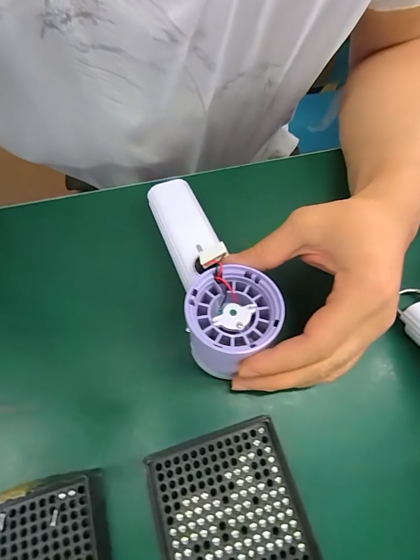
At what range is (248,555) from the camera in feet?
0.60

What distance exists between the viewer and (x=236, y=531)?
18.9 cm

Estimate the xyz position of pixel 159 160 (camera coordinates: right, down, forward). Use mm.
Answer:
(-54, -128, 334)

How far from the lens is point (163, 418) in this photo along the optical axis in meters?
0.35

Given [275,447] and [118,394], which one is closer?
[275,447]

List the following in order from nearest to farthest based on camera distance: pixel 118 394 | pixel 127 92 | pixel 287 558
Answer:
pixel 287 558
pixel 127 92
pixel 118 394

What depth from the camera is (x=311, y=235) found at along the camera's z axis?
19.5 centimetres

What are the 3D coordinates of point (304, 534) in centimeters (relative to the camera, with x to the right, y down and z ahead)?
(5.7, 15.3, 18.6)

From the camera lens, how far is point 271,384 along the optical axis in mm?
199

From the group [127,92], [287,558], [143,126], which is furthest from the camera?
[143,126]

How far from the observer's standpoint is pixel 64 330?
0.34 meters

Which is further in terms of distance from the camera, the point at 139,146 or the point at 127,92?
the point at 139,146

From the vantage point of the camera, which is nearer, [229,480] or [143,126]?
[229,480]

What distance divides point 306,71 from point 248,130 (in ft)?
0.27

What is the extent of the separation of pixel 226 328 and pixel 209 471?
0.307 ft

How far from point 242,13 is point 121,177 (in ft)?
0.65

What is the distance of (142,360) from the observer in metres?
0.38

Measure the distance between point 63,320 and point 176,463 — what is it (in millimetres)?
215

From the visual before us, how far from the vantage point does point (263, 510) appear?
19.3cm

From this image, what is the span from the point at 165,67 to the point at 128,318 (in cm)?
26.2

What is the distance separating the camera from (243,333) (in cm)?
19.9

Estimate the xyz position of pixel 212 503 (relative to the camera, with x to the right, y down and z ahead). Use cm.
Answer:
(0.2, 14.0, 19.5)

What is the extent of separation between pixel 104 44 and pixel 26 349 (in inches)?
11.10
